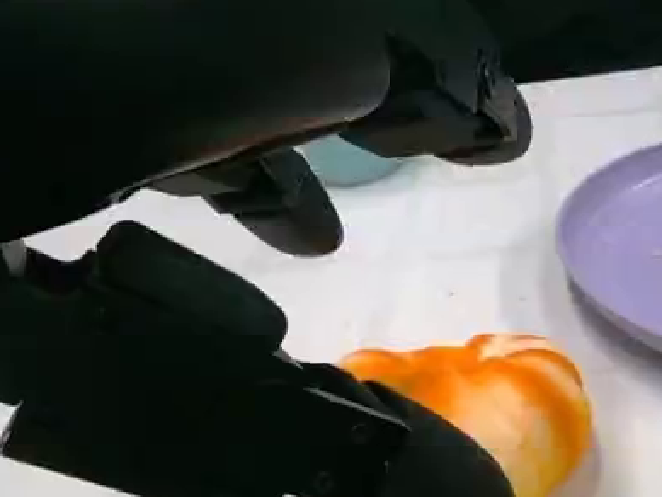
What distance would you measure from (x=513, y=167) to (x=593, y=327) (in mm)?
172

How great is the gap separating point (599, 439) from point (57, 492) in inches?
8.86

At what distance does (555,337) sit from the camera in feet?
0.958

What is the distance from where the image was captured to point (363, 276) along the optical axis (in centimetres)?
37.3

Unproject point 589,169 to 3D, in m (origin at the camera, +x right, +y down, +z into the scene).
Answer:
(0.163, -0.050, 0.413)

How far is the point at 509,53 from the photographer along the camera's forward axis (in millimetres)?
799

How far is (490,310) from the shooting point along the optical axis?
32.0cm

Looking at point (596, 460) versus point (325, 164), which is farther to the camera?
point (325, 164)

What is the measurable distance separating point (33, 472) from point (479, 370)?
208mm

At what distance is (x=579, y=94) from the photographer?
514 mm

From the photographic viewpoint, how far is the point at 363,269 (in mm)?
378

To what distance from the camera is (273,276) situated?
0.396m

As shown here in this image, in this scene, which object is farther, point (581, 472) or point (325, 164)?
point (325, 164)

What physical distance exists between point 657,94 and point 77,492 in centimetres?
45.5

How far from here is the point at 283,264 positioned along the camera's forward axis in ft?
1.326

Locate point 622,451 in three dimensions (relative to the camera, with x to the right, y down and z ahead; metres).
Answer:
(0.107, 0.075, 0.233)

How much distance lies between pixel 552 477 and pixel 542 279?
137 mm

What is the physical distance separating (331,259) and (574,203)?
14.1 centimetres

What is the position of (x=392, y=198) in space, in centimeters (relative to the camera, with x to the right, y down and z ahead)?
(4.1, -3.3, 44.1)

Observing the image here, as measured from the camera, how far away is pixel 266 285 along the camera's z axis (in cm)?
39.0
